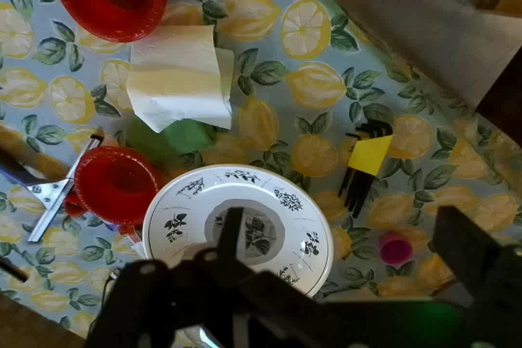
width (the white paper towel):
146 mm
